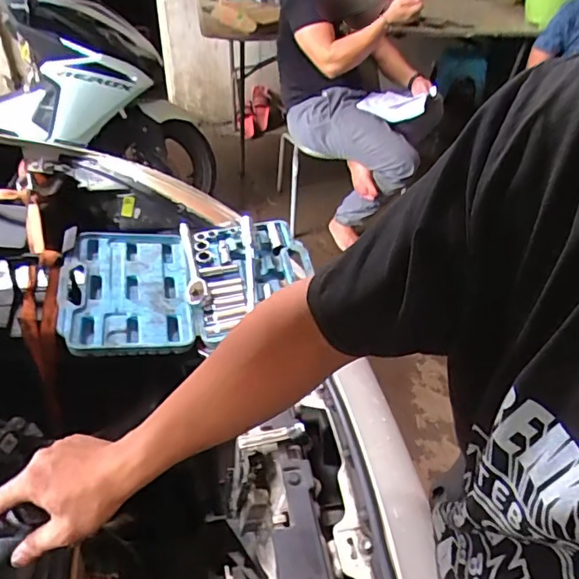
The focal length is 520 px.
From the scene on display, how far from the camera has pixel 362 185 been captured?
6.731ft

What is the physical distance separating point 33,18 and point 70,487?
1815 millimetres

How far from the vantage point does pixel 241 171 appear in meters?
2.799

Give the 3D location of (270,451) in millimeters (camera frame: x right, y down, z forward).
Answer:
(-25, 206, 660)

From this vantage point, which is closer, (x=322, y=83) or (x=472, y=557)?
(x=472, y=557)

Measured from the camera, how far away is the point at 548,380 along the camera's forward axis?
10.69 inches

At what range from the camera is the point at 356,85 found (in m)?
2.153

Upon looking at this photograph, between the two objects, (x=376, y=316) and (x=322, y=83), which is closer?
(x=376, y=316)

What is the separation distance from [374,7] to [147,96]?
108.5cm

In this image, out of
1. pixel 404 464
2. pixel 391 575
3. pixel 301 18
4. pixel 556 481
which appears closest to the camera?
pixel 556 481

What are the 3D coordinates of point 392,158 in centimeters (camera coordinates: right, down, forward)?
(39.4, -50.0, 197.9)

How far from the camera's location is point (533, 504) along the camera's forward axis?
284mm

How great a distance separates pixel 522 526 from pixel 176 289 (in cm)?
63.3

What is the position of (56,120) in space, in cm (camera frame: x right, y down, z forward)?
(-87.8, -63.6, 194.8)

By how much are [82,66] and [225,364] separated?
5.696 ft

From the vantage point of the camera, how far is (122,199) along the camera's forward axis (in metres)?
0.988

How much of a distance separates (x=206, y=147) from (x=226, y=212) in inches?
63.29

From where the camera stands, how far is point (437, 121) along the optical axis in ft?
7.357

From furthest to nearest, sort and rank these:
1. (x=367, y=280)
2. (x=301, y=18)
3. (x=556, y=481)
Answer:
(x=301, y=18)
(x=367, y=280)
(x=556, y=481)

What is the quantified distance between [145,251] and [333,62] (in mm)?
1451

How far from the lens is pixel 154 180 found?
1.017 metres

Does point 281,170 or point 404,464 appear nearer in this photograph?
point 404,464

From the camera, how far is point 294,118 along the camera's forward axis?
2.124 meters
